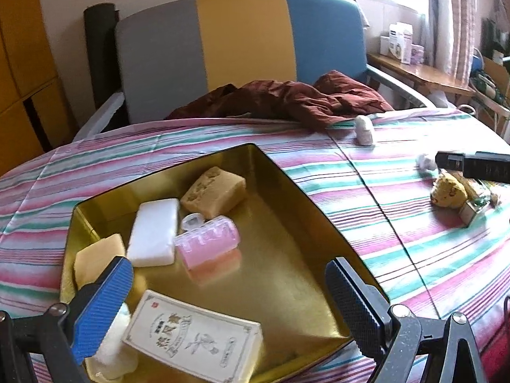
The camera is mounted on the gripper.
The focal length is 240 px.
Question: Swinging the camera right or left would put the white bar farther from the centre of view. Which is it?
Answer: right

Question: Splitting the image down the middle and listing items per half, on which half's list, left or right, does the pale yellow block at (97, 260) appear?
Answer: left

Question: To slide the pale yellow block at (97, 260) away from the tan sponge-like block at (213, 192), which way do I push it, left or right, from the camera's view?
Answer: left

